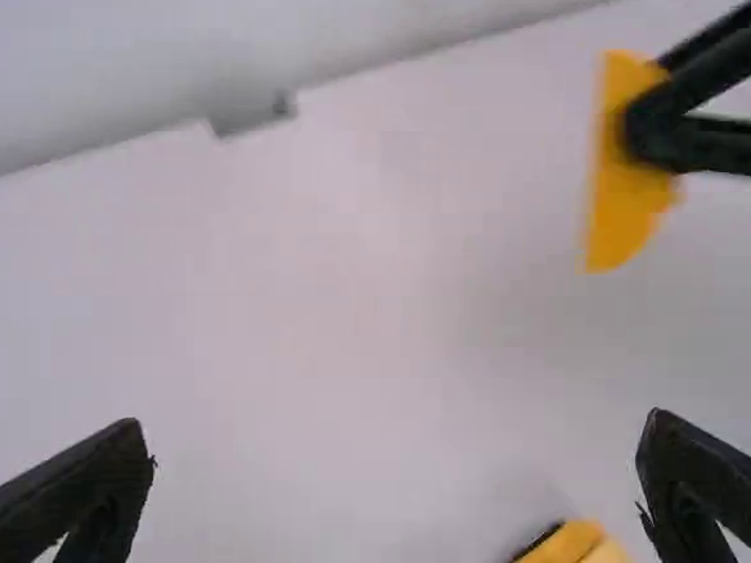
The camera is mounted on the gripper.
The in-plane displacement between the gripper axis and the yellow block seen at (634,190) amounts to 6.4 cm right and 3.1 cm up.
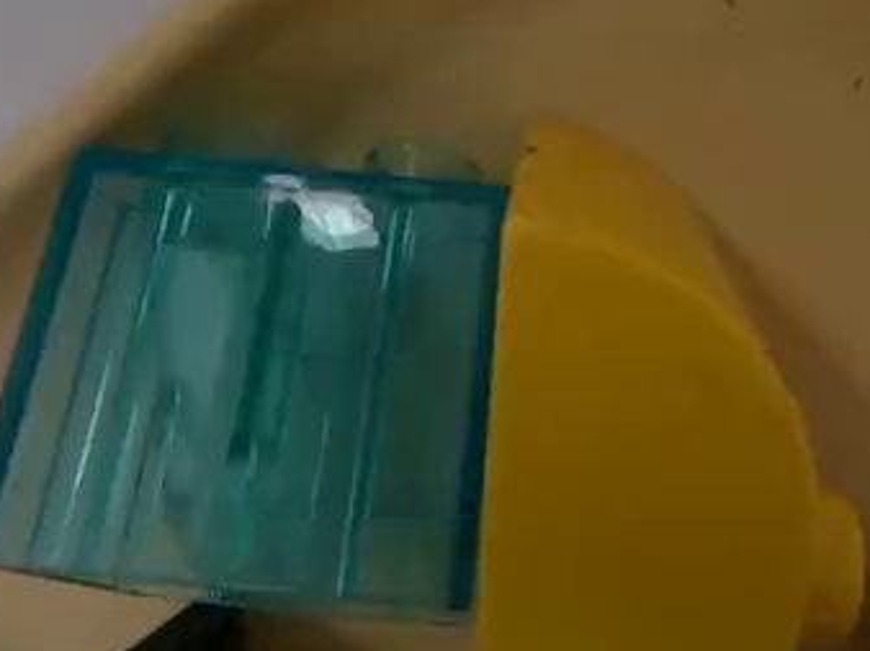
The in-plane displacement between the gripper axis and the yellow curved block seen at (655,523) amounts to 0.6 cm right and 3.1 cm up.
